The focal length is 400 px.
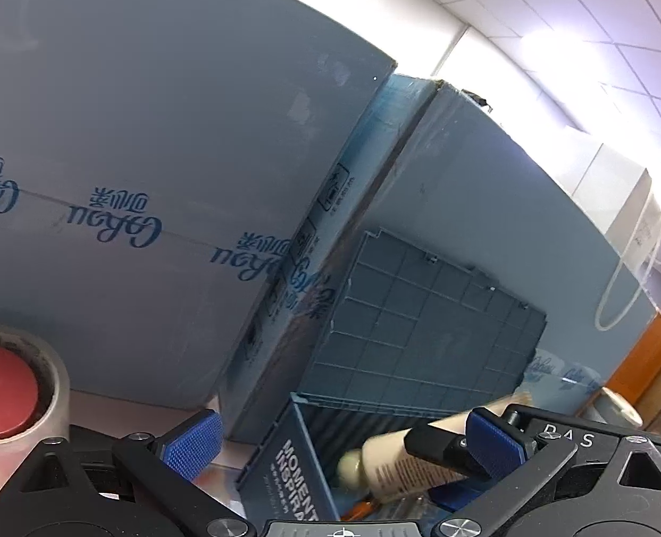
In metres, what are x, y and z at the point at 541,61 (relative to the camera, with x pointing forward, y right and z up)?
(3.173, 2.042, 2.140)

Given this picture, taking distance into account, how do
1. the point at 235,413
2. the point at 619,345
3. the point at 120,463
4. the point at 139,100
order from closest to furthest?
the point at 120,463
the point at 139,100
the point at 235,413
the point at 619,345

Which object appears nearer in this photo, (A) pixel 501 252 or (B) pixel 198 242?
(B) pixel 198 242

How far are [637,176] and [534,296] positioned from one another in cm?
17.2

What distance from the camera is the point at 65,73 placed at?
0.139m

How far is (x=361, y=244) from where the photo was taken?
0.655 feet

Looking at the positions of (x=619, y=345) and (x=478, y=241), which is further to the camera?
(x=619, y=345)

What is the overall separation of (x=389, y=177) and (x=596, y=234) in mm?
202

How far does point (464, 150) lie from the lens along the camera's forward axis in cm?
20.2

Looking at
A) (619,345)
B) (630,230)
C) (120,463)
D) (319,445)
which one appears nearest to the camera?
(120,463)

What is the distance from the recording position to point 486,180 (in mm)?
215

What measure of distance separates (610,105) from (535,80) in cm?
101.3

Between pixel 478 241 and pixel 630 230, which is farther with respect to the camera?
pixel 630 230

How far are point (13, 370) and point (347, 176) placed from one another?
0.693 feet

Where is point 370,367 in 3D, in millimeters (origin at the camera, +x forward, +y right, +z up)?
(224, 23, -57)

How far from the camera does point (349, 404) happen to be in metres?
0.223

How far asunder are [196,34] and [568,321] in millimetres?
357

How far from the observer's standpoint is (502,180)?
21.9cm

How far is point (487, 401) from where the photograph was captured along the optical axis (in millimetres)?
290

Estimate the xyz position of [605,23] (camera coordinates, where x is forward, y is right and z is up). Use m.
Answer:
(1.817, 1.808, 1.757)

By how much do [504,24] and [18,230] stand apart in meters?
3.967

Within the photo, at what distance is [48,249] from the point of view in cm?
17.9

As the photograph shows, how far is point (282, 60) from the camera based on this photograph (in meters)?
0.174
